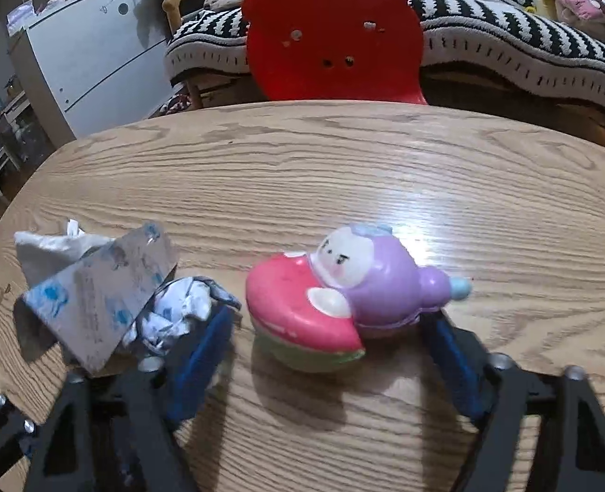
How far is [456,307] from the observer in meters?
0.118

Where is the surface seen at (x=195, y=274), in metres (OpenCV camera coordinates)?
(-0.062, 0.017, 0.159)

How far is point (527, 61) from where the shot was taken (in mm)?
431

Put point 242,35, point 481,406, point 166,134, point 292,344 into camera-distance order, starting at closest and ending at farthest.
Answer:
point 481,406, point 292,344, point 166,134, point 242,35

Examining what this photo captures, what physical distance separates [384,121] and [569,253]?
0.172m

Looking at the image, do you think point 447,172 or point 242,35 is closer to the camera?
point 447,172

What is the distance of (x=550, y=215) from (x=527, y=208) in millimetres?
18

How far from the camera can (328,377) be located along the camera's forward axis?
11.4cm

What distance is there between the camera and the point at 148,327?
4.23 inches

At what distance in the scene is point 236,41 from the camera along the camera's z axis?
685mm

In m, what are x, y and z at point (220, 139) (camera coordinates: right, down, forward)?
(-0.075, -0.094, 0.239)

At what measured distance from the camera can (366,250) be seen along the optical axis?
98mm

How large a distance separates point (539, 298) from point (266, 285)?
0.434 feet

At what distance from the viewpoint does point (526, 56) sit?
424 millimetres

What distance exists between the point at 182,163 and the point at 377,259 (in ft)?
0.668

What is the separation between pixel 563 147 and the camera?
0.530 ft

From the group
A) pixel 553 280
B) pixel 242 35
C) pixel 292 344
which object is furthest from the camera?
pixel 242 35

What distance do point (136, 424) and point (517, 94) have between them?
878 millimetres

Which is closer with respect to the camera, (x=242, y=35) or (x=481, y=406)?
(x=481, y=406)

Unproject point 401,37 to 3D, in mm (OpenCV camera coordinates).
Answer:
(182, -396, 418)

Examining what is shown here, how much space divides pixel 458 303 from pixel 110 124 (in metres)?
1.495

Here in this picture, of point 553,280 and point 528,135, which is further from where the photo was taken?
point 528,135

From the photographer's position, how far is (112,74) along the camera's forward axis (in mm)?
965
